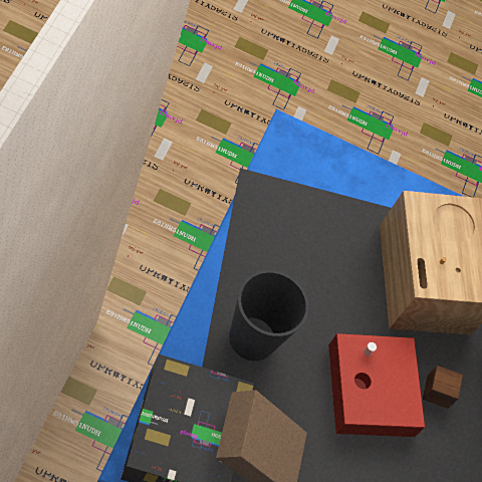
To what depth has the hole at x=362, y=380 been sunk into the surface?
17 mm
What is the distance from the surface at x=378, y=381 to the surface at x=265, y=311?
137 mm
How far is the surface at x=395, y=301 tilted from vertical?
0°
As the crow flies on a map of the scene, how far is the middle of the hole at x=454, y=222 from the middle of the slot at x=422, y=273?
79 mm
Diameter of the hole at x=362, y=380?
18 mm
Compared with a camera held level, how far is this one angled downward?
58°
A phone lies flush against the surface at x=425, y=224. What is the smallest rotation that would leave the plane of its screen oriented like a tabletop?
0°
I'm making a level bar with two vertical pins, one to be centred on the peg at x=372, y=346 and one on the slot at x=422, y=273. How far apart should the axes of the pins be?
87 mm
